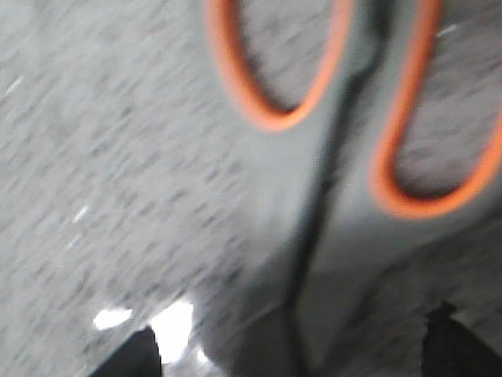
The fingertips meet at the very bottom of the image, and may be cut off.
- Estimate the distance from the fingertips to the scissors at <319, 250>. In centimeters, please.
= 3.1
